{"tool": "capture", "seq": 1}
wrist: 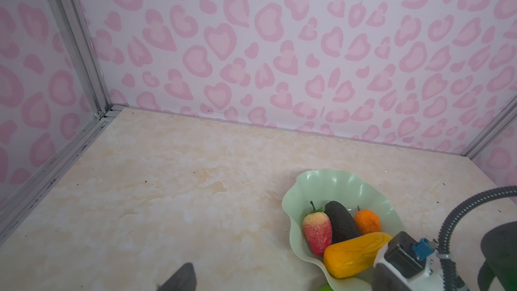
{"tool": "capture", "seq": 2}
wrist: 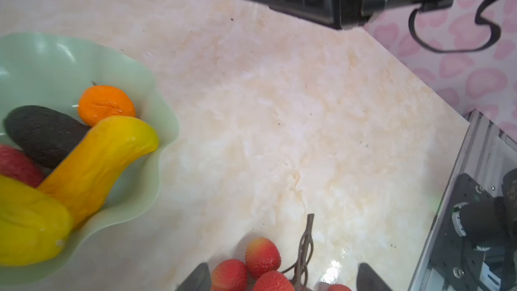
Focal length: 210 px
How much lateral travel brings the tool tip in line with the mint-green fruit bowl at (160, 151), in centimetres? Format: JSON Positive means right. {"right_cm": -11.6}
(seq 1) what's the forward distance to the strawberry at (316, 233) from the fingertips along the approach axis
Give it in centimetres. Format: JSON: {"value_cm": 19.8}
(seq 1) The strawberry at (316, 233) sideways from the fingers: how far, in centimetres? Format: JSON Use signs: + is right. {"right_cm": 6.0}
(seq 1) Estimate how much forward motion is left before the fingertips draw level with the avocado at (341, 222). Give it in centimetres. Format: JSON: {"value_cm": 21.8}
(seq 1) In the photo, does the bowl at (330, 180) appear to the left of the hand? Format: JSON {"value": false}
